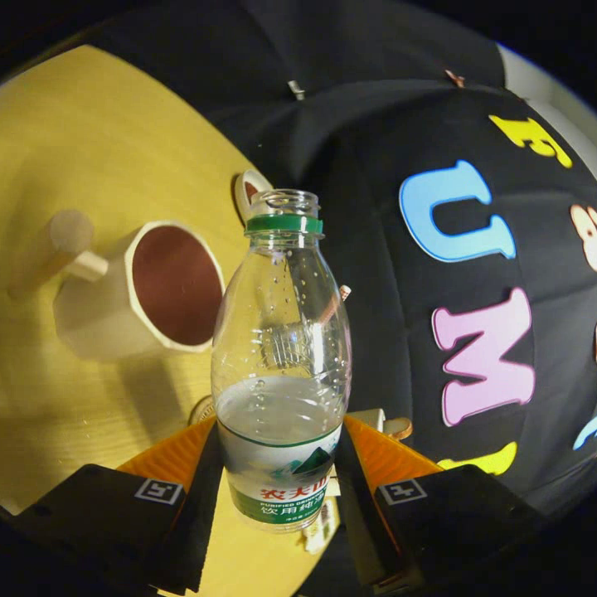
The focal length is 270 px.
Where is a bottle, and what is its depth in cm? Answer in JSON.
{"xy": [281, 334], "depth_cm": 9.5}
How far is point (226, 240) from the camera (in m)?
0.470
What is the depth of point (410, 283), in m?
0.611
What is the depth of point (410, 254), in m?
0.613
